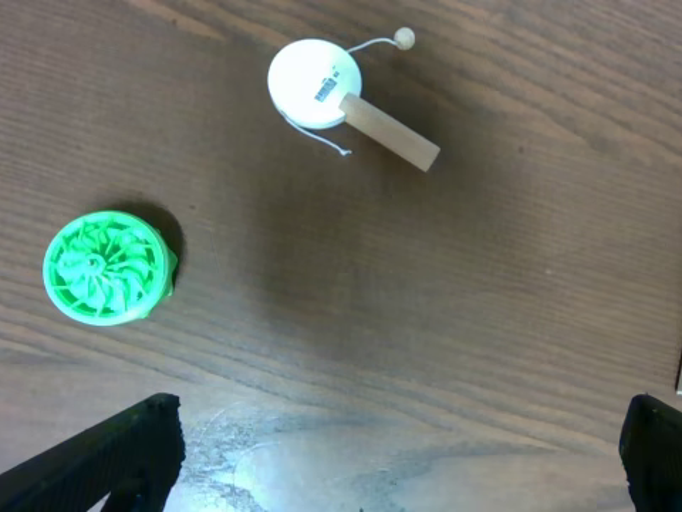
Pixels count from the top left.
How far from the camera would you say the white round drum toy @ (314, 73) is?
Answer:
9.7 inches.
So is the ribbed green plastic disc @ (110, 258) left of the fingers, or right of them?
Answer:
Left.
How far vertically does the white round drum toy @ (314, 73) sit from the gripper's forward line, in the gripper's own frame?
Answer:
2.1 inches up.
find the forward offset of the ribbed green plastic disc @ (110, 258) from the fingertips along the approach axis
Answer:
4.5 inches.
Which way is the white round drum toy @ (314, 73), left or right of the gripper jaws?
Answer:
Left.
